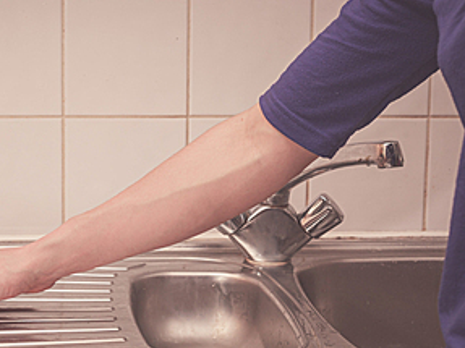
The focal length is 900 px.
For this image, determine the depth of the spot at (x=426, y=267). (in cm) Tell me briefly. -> About 115.1cm.
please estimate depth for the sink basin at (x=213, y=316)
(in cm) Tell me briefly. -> 106.7cm, roughly.
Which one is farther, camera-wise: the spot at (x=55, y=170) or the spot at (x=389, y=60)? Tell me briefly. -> The more distant is the spot at (x=55, y=170).
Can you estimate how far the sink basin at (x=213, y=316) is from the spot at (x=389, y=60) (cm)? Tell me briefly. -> Roughly 43.7cm.
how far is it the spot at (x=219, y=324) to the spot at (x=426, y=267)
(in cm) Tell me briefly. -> Roughly 29.2cm.
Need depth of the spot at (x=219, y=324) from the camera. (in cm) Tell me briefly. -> 106.0cm.
